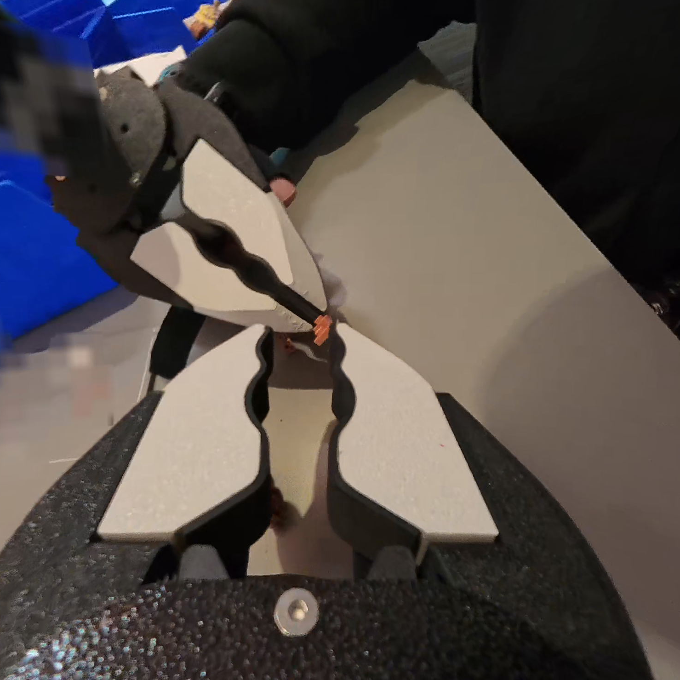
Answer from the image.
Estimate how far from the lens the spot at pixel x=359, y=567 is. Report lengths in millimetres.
152mm

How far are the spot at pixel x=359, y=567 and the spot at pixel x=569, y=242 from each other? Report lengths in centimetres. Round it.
20cm

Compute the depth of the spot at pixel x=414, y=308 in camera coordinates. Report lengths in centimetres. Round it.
22cm

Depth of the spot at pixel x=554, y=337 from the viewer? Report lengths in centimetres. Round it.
19cm

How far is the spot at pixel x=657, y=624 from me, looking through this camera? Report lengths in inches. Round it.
5in

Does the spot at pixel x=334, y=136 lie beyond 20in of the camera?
nope

